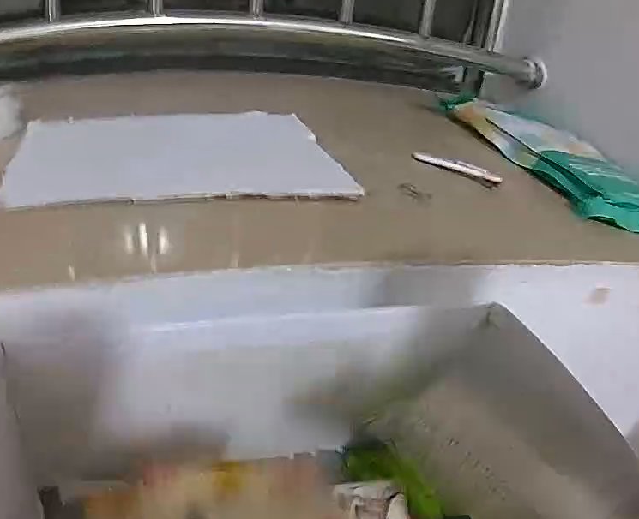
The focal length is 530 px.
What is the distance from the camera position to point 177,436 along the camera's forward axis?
0.271 m

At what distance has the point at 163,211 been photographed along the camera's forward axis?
1.098 feet

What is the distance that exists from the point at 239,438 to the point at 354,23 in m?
0.593

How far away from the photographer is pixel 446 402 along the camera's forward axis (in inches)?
11.73

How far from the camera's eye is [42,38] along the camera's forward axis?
0.526 m

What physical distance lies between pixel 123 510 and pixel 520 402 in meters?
0.238

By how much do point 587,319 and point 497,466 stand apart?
273 mm

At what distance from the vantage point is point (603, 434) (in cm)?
23.9

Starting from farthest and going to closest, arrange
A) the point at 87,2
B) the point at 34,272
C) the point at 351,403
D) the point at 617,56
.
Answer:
1. the point at 617,56
2. the point at 87,2
3. the point at 351,403
4. the point at 34,272

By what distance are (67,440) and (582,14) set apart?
34.41 inches

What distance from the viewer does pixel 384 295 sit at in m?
0.333

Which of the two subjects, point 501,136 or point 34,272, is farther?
point 501,136

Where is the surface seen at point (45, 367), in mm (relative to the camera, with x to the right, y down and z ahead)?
(-127, 48, 218)

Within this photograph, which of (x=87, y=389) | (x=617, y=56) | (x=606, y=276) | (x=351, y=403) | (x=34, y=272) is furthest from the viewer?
(x=617, y=56)

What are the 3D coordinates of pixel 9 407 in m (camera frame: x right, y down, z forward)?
(-0.143, 0.065, 0.208)

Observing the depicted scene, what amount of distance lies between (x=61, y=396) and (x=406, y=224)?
260 millimetres

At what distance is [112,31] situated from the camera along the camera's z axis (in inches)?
21.98

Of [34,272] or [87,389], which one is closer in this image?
[87,389]

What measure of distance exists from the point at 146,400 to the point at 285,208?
170 millimetres

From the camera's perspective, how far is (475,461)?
0.838ft

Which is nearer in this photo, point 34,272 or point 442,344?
point 34,272

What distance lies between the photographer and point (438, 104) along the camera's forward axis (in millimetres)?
798

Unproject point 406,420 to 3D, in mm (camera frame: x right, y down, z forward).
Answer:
(55, 94, 304)
